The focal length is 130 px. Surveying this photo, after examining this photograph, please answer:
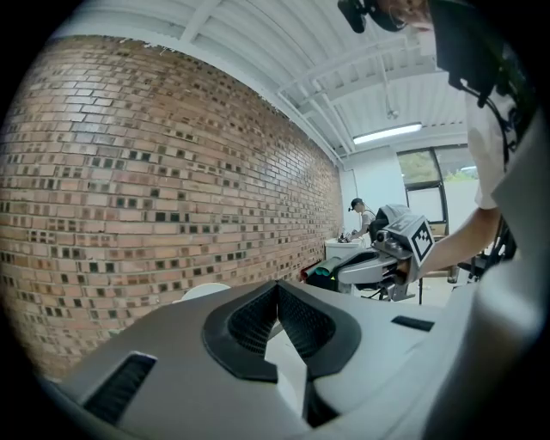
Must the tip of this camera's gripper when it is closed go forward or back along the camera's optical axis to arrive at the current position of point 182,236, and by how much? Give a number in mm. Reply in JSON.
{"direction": "forward", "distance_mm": 497}

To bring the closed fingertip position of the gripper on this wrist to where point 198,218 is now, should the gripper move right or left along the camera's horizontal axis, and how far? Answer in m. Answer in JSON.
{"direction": "left", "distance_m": 0.456}

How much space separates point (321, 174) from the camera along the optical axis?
209.2cm

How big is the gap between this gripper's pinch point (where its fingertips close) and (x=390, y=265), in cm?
19.5

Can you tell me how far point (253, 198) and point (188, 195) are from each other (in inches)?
18.58

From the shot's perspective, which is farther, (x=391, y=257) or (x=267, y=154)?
(x=267, y=154)

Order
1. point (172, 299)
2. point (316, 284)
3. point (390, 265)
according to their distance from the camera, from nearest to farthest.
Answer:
1. point (390, 265)
2. point (172, 299)
3. point (316, 284)

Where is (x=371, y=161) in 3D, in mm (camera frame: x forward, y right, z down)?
(2442, 2169, -1245)

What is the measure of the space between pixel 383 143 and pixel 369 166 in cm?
63.0

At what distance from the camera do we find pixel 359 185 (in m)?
2.639

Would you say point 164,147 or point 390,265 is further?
point 164,147

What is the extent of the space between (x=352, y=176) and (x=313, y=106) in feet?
6.419

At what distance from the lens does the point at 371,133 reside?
5.360 feet

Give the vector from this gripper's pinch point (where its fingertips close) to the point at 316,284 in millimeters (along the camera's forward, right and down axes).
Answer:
(1275, 464, 751)

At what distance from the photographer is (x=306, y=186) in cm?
162.4

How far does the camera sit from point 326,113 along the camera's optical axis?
1.644 metres

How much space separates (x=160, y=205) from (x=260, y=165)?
0.804 m

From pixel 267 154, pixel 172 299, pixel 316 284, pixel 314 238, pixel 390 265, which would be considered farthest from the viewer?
pixel 314 238

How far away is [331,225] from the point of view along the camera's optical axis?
2.216 metres

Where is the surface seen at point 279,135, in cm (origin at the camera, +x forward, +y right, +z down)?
(130.2, 3.7, -90.1)

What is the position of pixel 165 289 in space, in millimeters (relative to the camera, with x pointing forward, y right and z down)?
(501, -578, 380)

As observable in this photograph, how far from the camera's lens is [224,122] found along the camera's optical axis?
0.817m

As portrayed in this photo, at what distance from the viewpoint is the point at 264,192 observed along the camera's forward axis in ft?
3.530

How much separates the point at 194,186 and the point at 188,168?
11.9 centimetres

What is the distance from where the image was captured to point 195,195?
0.674 metres

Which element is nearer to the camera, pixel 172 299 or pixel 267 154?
pixel 172 299

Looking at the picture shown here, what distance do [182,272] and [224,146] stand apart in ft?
2.795
